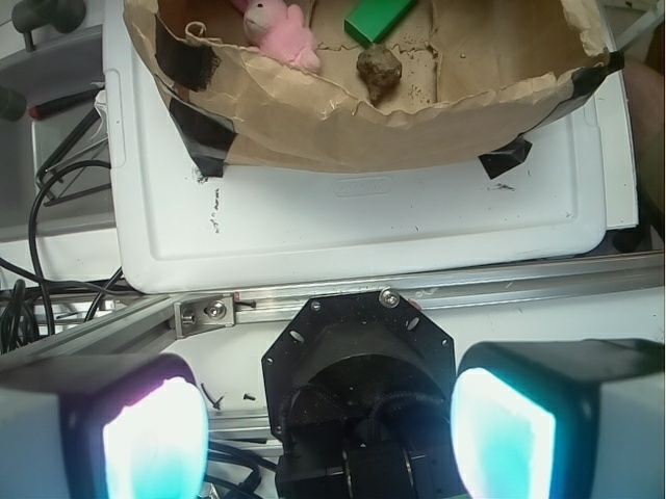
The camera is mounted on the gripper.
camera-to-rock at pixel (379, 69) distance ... 9.9 inches
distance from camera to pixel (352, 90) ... 10.8 inches
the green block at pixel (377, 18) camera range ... 10.2 inches
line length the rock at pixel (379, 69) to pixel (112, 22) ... 9.1 inches
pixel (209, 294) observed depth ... 11.4 inches
